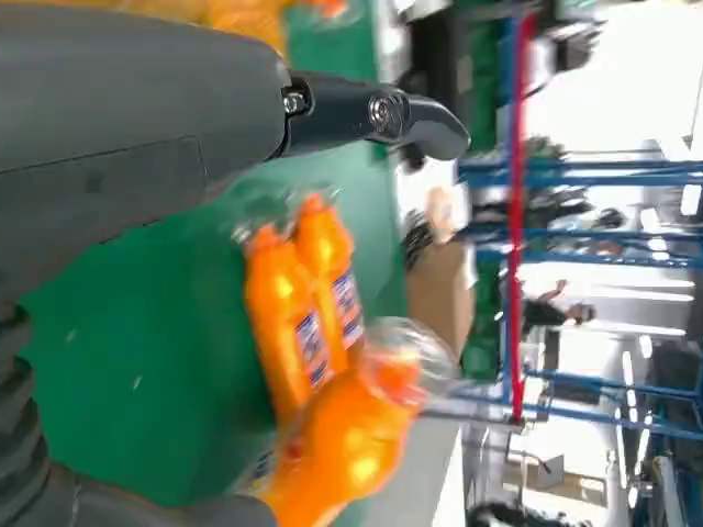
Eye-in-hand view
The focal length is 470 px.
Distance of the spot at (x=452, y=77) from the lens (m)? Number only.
0.871
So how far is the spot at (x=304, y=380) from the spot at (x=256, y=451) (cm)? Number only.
11.3
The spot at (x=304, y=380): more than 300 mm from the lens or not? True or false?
true
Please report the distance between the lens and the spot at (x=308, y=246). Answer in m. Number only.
0.530
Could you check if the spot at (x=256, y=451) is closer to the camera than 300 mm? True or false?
false
